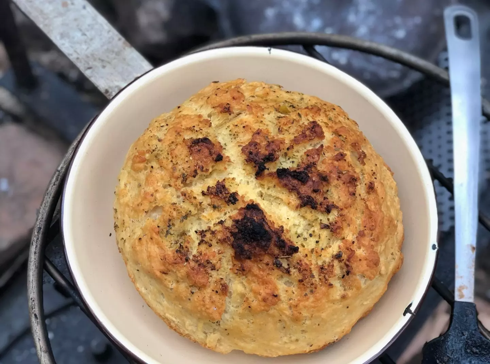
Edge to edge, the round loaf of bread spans 18.6 centimetres.
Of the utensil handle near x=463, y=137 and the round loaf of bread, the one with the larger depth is the utensil handle.
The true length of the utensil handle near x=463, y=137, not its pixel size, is 21.4 centimetres.
